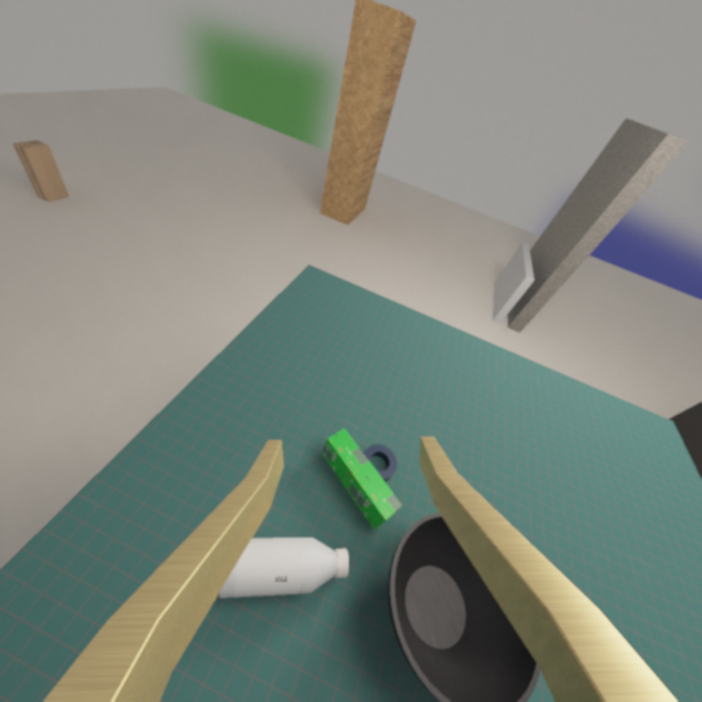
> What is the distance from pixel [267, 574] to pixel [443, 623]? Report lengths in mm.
234
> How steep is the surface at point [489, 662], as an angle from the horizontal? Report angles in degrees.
57
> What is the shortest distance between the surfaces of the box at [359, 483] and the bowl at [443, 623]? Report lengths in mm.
29
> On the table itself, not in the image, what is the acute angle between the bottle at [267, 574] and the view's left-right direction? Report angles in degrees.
4
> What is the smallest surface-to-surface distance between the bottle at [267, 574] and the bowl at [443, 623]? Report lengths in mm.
48
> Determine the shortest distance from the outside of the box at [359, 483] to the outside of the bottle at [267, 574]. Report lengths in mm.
57
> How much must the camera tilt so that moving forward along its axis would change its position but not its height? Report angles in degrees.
45
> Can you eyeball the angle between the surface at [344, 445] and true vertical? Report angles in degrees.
90
